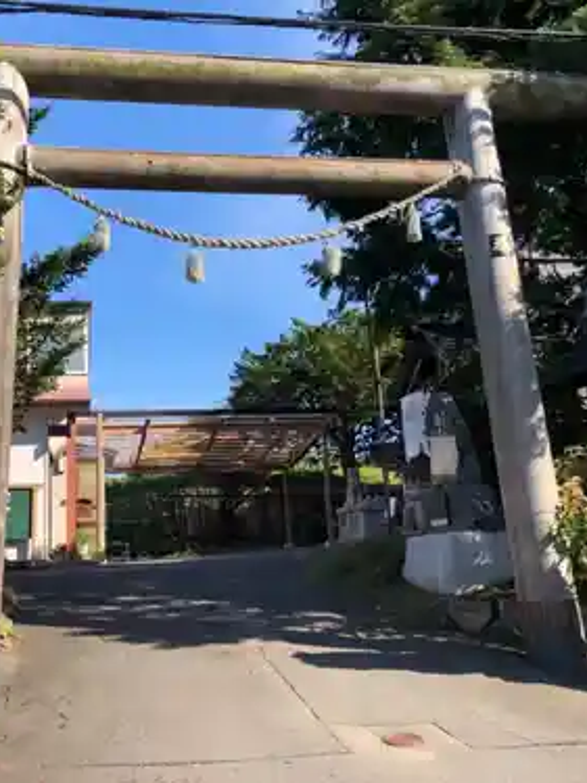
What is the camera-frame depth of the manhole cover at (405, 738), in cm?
595.3
